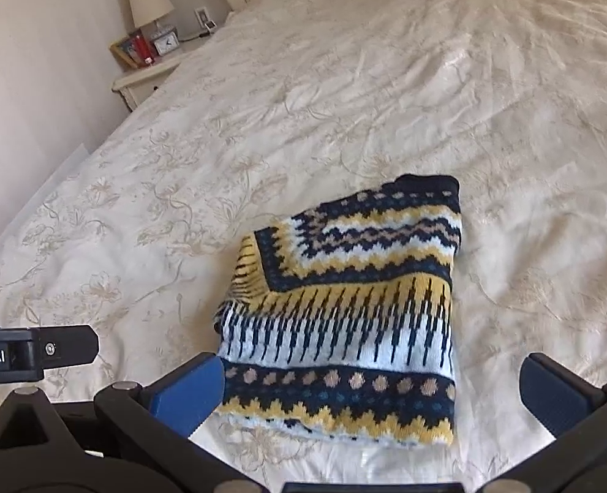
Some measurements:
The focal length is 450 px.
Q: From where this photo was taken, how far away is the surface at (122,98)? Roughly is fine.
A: around 77 inches
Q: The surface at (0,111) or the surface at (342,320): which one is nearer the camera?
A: the surface at (342,320)
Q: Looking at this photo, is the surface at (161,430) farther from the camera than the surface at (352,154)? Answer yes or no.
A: no
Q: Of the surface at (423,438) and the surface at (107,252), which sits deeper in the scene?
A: the surface at (107,252)
